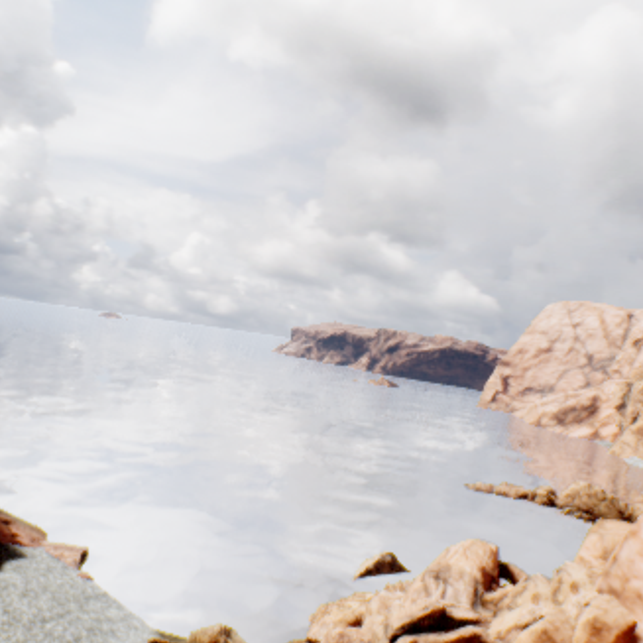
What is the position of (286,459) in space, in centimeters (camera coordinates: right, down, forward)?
(-380, 1288, 6160)

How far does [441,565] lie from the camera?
23535 mm

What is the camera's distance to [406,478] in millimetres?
61828

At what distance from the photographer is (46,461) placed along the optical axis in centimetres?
4703

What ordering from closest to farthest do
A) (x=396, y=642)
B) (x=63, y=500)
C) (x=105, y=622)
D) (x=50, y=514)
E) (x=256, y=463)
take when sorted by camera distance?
(x=396, y=642) → (x=105, y=622) → (x=50, y=514) → (x=63, y=500) → (x=256, y=463)

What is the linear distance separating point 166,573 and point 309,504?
1748cm

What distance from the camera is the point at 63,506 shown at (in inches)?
1502

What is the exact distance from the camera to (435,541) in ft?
145

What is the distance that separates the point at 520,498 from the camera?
61.2 meters

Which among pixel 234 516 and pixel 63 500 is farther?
pixel 234 516

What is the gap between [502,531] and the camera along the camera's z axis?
4936 centimetres

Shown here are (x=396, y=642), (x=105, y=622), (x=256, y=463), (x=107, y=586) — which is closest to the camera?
(x=396, y=642)

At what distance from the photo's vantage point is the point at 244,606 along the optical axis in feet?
97.5

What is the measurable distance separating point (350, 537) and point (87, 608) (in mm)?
20016

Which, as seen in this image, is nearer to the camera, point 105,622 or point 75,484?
point 105,622

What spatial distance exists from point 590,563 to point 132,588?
19.3 meters

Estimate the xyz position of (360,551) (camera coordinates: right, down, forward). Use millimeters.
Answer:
(2048, 13598, 39748)

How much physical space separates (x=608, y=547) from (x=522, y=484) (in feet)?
161

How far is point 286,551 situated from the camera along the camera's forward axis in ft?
123

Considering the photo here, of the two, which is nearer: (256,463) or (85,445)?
(85,445)

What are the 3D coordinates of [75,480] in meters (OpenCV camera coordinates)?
(-17.35, 10.96, 43.63)

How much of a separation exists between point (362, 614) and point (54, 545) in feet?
54.3

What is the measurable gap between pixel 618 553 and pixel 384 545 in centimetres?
2496
